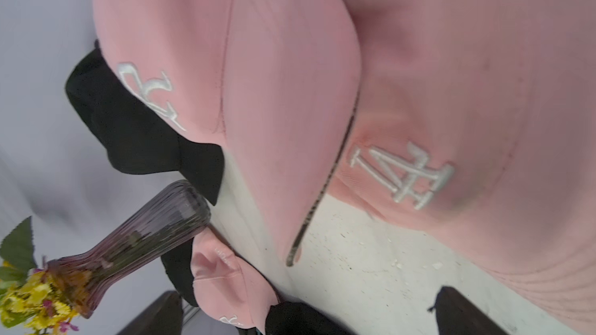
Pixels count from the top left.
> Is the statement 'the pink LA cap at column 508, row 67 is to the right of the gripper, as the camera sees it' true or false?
true
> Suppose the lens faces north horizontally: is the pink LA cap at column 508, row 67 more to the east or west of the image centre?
east
